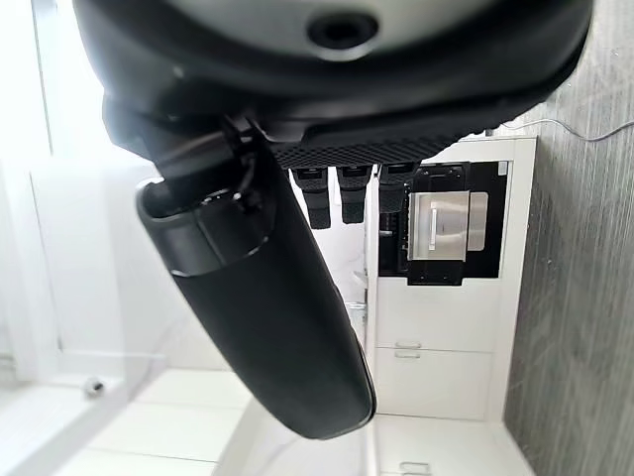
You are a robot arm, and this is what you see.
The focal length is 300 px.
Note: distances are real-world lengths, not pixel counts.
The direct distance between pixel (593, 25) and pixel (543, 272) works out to 0.92 m.
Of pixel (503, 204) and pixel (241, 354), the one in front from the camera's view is pixel (241, 354).
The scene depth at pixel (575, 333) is 1.13 m.
